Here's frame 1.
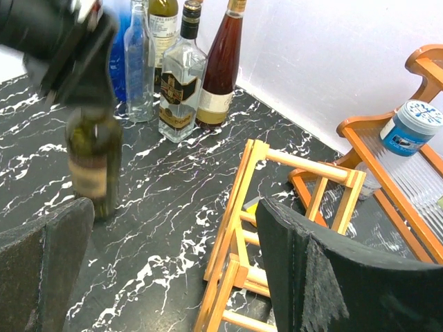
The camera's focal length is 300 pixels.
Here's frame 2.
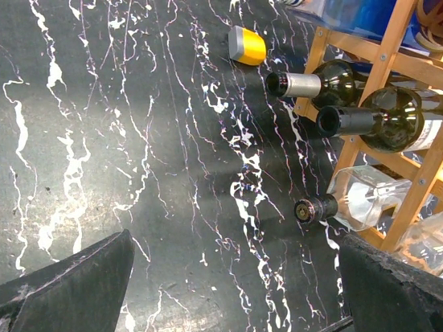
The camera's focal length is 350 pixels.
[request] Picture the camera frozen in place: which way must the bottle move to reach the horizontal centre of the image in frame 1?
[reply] right
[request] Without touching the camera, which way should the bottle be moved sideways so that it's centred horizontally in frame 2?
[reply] left
